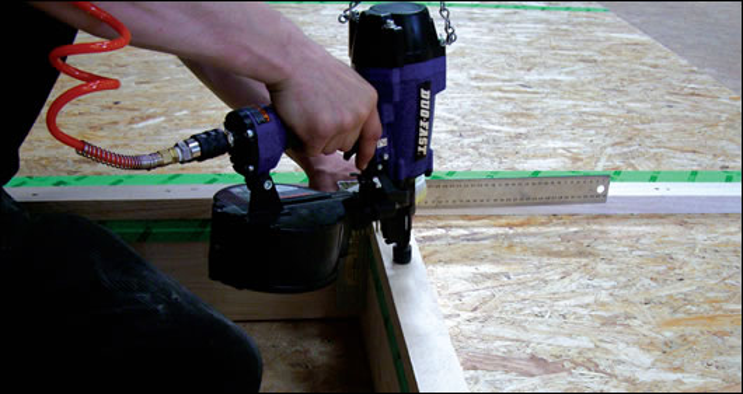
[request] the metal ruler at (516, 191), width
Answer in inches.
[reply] roughly 1.5 inches
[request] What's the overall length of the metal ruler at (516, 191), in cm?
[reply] around 28.0 centimeters
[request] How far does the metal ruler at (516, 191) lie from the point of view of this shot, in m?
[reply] Around 1.404 meters.
